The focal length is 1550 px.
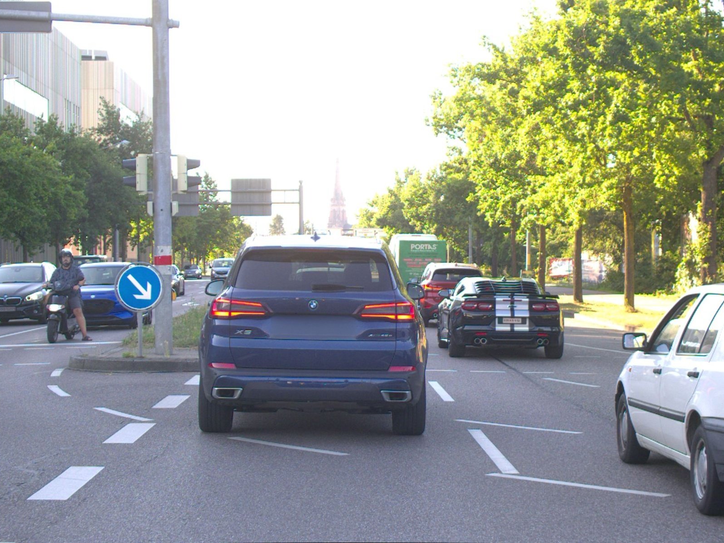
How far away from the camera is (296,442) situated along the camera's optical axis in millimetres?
13174

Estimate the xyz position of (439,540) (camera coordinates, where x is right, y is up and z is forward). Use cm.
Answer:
(43, -150, 869)

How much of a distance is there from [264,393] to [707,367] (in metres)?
3.76

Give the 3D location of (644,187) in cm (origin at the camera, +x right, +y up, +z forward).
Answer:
(851, 250, 4677)

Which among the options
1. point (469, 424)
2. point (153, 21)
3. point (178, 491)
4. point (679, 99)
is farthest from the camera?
point (679, 99)

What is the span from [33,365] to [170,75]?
16.8ft

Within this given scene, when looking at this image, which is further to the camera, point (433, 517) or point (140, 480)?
point (140, 480)

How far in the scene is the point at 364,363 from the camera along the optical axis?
12276 mm

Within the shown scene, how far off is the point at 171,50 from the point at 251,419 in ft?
40.8

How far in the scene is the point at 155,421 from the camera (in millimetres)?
14600

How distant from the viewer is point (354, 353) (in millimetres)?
12243

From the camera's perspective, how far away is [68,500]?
9.86 m

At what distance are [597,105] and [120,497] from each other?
27398 millimetres

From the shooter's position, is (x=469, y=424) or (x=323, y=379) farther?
(x=469, y=424)

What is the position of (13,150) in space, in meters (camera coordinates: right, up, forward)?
(-16.81, 5.78, 74.53)

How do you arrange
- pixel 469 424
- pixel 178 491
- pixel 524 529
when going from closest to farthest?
pixel 524 529 → pixel 178 491 → pixel 469 424

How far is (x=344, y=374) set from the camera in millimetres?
12234

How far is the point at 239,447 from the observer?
1278 cm

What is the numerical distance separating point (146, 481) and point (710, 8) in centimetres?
2989

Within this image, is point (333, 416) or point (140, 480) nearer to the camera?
point (140, 480)

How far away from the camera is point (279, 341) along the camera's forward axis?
484 inches

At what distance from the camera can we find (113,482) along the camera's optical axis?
10695mm

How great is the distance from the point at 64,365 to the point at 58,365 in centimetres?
28
